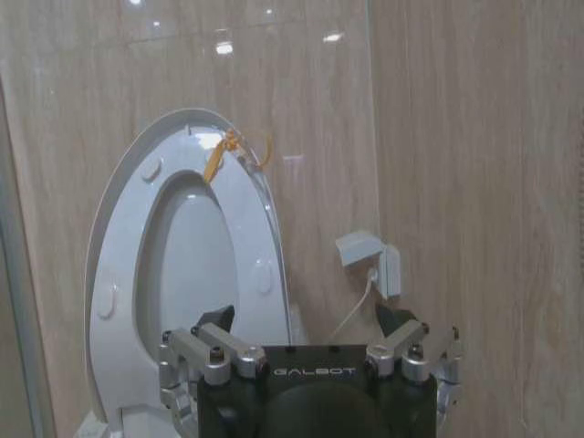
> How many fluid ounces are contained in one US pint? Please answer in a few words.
16 US fluid ounces
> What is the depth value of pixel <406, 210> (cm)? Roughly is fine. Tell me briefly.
The depth is 68 centimetres.
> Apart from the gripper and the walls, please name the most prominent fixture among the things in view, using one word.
Toilet
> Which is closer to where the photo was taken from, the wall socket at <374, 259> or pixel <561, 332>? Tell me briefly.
Pretty sure it's pixel <561, 332>.
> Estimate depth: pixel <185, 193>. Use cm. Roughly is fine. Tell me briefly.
Approximately 60 centimetres.
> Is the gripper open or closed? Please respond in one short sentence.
The gripper is open.
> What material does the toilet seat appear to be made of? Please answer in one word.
Plastic
